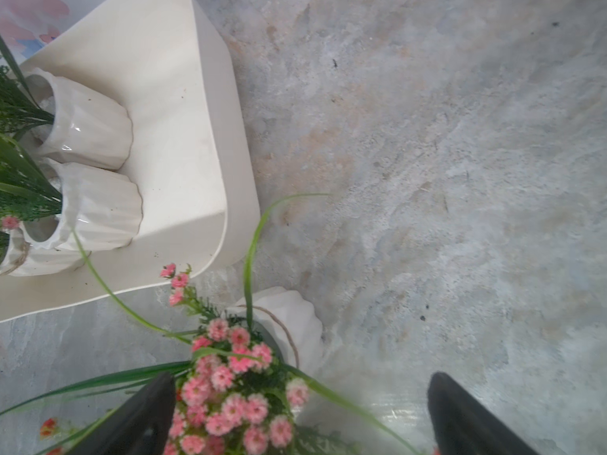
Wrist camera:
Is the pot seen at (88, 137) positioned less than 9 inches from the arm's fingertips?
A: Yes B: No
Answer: B
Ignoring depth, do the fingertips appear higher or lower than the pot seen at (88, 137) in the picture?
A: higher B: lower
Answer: B
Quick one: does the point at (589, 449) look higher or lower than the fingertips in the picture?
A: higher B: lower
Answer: B
